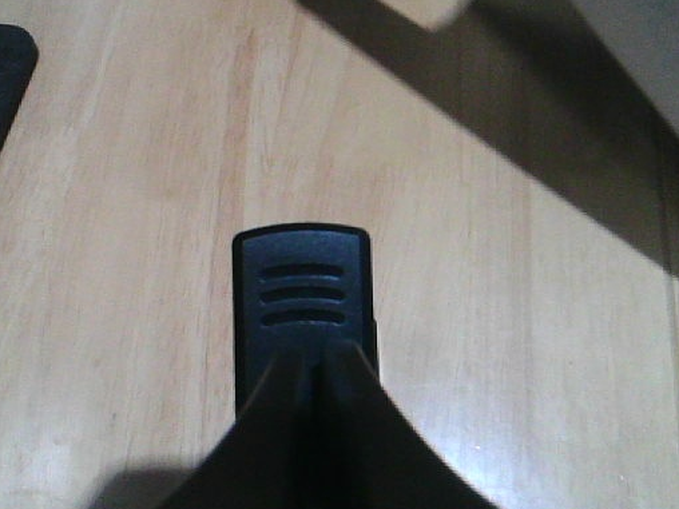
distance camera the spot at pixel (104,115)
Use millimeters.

Around 271 mm.

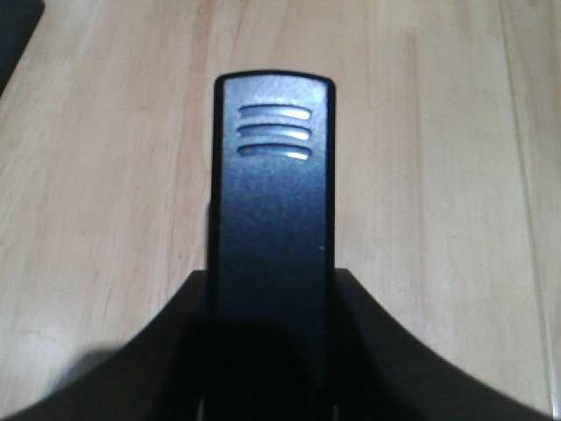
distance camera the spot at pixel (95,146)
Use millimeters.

Around 214 mm.

